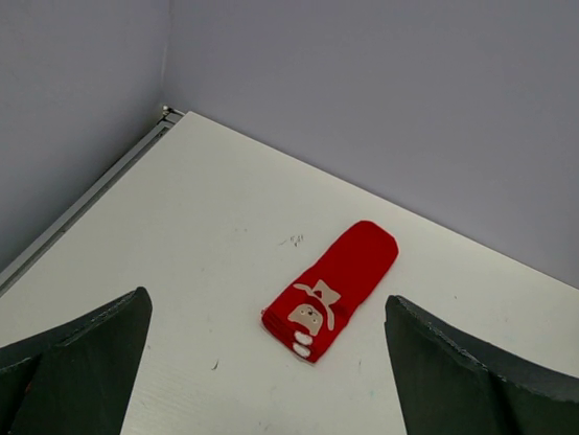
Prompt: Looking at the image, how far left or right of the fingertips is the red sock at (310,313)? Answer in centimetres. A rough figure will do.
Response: right: 4

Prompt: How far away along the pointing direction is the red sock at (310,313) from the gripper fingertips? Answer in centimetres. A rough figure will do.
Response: 17

